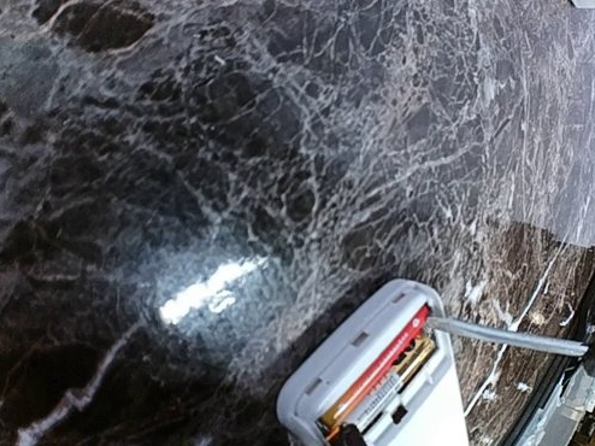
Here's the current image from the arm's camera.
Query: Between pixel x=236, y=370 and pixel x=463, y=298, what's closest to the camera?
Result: pixel x=236, y=370
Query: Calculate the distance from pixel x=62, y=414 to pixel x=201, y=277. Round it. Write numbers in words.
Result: four centimetres
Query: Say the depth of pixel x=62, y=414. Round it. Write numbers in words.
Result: six centimetres
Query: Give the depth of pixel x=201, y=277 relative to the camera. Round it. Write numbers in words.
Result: eight centimetres
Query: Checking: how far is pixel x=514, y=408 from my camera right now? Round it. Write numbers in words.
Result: twenty-five centimetres
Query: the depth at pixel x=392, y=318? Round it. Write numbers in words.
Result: ten centimetres
